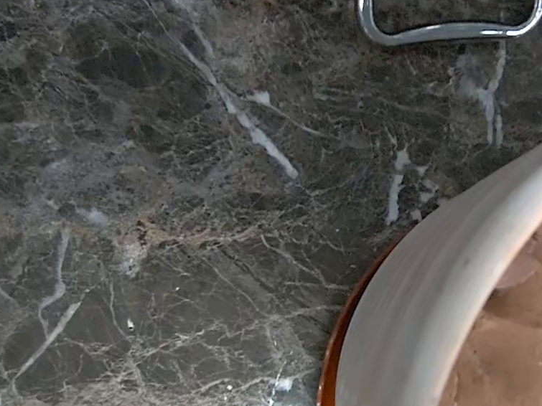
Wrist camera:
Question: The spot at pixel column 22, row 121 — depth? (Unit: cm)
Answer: 28 cm.

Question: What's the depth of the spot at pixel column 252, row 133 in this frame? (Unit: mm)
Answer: 268 mm.

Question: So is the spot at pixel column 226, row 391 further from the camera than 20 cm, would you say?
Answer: Yes.

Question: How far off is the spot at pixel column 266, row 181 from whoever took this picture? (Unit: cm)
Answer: 26 cm.

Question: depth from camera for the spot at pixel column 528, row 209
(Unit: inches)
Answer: 3 in.

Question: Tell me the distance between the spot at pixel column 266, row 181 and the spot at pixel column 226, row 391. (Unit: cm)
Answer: 10 cm.

